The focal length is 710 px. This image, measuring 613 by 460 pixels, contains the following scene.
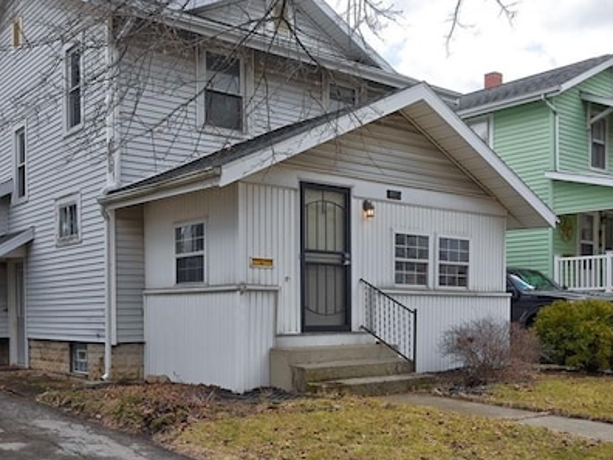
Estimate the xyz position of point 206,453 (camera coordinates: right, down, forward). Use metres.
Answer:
(-0.95, 2.12, 6.73)

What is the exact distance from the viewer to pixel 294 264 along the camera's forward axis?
10429 millimetres

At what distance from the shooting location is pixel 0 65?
639 inches

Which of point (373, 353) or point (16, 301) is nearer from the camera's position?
point (373, 353)

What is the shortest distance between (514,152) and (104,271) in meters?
13.4

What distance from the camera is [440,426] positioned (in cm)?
735

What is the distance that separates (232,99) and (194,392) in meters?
5.97

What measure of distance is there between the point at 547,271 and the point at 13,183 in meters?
13.8

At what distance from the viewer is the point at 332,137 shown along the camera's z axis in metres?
9.91

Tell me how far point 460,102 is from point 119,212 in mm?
14302

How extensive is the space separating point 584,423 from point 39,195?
11.1 metres

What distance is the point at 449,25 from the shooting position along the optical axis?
20.1 ft

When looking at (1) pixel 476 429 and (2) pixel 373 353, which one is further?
(2) pixel 373 353

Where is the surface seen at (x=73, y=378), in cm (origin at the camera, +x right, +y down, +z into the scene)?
(-419, 267, 1273)

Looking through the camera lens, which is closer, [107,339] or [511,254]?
[107,339]

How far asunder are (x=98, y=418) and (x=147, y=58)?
463 cm

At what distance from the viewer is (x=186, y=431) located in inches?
294

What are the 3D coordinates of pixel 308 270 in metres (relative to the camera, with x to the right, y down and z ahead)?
(0.03, 0.60, 10.63)

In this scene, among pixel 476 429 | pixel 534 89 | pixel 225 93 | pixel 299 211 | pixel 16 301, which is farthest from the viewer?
pixel 534 89

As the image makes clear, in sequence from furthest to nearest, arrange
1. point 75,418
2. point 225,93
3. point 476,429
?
point 225,93 → point 75,418 → point 476,429

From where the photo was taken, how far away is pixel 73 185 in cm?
1312

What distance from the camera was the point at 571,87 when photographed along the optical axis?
804 inches

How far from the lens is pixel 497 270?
44.4 ft
